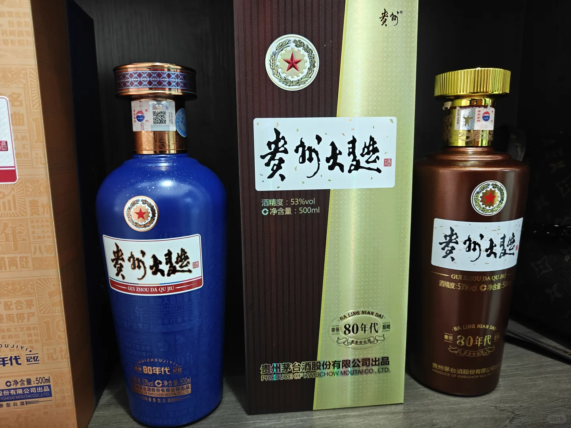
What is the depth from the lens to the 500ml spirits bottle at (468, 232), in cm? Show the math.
Opposite edges: (480, 67), (453, 394)
Real span parallel to the image plane ≈ 25.2 cm
Span in the image = sqrt((480 - 453)^2 + (394 - 67)^2) = 328 px
Focal length ≈ 400 px
Depth = focal length * real span / span in the image = 400 * 25.2 / 328 = 30.7 cm
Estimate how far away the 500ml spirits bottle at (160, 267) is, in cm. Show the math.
Opposite edges: (160, 62), (160, 427)
Real span parallel to the image plane ≈ 25.8 cm
Span in the image = 427 - 62 = 365 px
Depth = focal length * real span / span in the image = 400 * 25.8 / 365 = 28.3 cm
